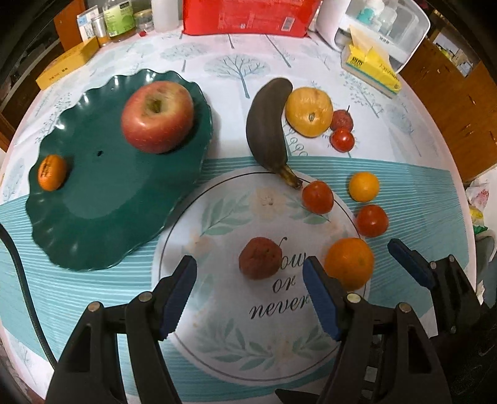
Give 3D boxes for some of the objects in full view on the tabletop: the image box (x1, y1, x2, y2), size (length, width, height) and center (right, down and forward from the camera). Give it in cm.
- red cherry tomato: [302, 180, 334, 214], [2.8, 2.2, 2.5], [5.9, -0.2, 16.1] cm
- dark brown banana: [246, 78, 302, 189], [13.5, 5.1, 2.9], [2.4, -8.0, 18.1] cm
- orange fruit: [348, 172, 380, 203], [3.0, 2.8, 2.8], [11.5, -1.5, 17.2] cm

